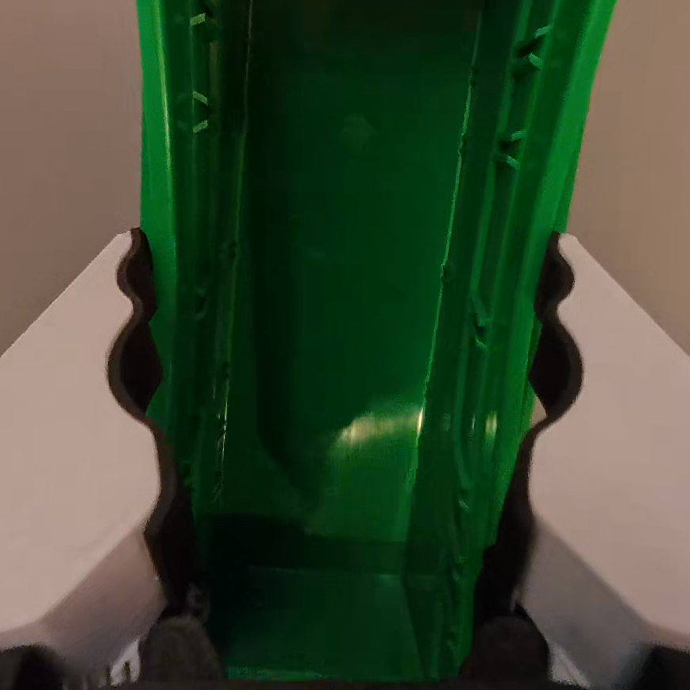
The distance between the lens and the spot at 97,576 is 6.7 centimetres.
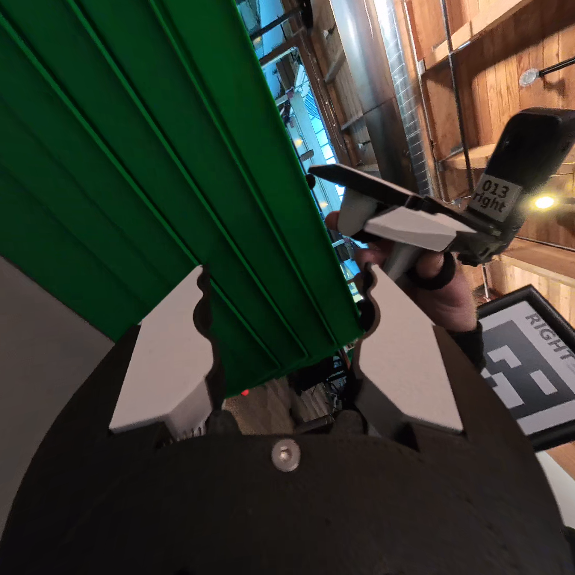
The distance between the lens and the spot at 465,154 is 274.3 centimetres.
